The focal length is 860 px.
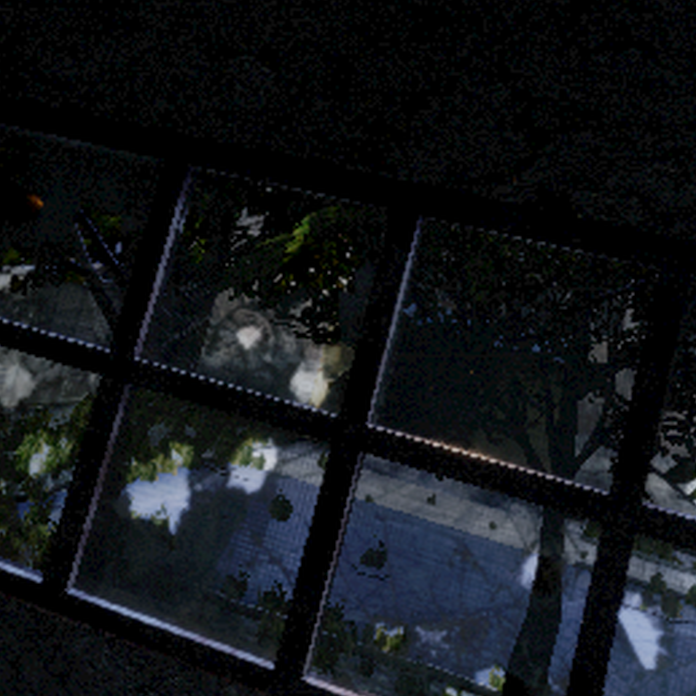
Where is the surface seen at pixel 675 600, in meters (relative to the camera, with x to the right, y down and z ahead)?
(6.76, 4.99, 17.88)

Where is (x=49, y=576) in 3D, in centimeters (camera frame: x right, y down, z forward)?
(-147, 109, 476)

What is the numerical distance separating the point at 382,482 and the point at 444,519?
126 inches

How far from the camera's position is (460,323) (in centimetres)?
760

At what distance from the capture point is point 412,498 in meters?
23.4

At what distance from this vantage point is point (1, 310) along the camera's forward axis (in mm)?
21270

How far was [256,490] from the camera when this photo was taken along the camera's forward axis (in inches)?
800

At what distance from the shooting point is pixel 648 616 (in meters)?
17.5

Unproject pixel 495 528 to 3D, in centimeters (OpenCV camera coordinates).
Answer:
(380, 428, 2201)

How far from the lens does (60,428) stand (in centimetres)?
2003

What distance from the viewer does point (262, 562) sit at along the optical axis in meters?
15.4

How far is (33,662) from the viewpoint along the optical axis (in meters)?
4.72

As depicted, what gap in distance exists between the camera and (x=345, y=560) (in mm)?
16615
